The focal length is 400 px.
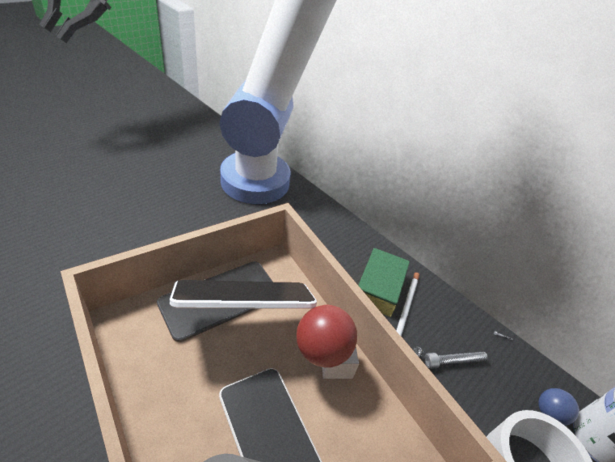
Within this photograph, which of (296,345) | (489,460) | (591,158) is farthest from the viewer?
(591,158)

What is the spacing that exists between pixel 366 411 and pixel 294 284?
6.56 inches

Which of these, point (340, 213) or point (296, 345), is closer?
point (296, 345)

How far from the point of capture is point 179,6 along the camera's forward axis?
129.2cm

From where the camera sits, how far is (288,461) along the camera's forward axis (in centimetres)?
39.9

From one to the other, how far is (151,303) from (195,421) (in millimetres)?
169

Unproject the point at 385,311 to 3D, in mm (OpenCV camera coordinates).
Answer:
(107, 110, 550)

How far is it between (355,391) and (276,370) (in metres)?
0.095

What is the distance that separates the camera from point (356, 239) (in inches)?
26.00

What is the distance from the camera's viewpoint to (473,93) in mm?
751

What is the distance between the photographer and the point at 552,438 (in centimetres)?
43.3

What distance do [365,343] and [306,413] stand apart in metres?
0.109

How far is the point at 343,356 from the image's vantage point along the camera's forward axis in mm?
414

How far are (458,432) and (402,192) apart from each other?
0.654 meters

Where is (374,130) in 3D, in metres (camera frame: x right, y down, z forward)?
(0.161, -0.239, 0.957)

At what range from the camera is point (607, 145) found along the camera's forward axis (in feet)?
2.074

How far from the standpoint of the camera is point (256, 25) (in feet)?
3.632

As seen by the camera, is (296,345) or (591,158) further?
(591,158)

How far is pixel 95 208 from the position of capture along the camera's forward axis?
636mm

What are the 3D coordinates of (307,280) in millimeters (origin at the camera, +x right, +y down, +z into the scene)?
(0, 72, 581)

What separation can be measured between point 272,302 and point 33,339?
29.2 cm

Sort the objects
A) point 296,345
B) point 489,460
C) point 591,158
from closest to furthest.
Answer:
point 489,460
point 296,345
point 591,158
